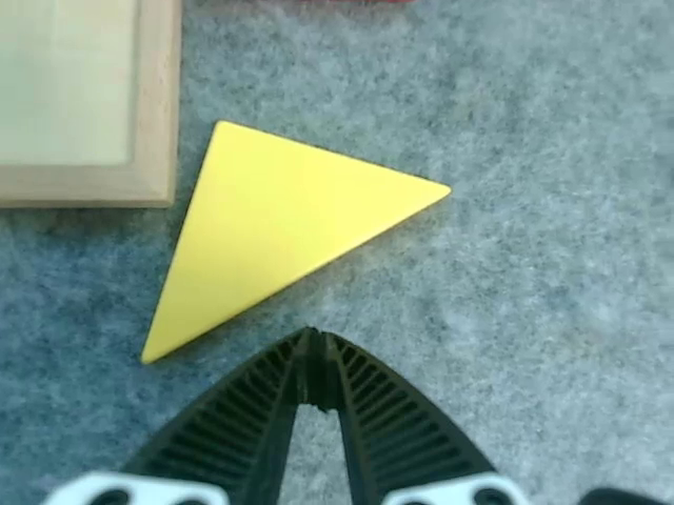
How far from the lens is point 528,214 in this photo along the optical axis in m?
0.145

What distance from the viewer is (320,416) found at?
0.433ft

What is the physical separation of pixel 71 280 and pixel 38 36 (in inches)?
2.76

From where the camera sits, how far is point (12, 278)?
0.127m

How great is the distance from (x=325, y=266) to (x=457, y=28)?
8.7cm

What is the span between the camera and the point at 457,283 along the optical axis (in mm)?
140

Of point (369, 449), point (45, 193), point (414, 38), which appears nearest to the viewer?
point (369, 449)

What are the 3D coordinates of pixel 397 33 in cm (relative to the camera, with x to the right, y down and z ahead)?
(1.5, -6.9, 14.9)

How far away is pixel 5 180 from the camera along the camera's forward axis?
122mm

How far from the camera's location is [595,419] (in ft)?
0.456

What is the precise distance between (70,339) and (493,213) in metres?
0.124

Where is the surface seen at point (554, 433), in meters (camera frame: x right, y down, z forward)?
(0.059, 0.052, 0.137)

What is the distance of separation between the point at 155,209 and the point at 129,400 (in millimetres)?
52

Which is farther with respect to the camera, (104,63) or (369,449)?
(104,63)

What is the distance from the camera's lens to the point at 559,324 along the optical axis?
0.465 ft

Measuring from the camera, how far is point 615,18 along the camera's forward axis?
158 mm

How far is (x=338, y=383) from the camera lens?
10.6 cm

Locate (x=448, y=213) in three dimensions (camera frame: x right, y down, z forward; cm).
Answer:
(3.0, -1.2, 14.3)

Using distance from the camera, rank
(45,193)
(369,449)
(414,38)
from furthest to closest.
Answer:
1. (414,38)
2. (45,193)
3. (369,449)

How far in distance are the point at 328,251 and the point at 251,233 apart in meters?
0.021

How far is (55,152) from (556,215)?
0.145m

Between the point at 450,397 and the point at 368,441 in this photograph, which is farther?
the point at 450,397

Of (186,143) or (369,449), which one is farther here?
(186,143)
